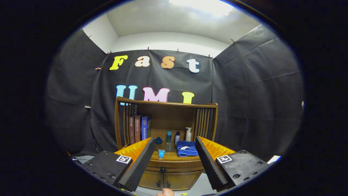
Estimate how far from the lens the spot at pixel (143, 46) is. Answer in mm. 1196mm
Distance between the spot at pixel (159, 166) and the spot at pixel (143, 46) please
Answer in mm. 1824mm
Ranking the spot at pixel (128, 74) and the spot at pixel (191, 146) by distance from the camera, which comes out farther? The spot at pixel (128, 74)
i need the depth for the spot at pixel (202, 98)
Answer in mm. 1089mm
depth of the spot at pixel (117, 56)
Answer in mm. 1067mm
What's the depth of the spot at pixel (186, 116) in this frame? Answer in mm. 777mm
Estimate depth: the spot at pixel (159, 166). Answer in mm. 386mm
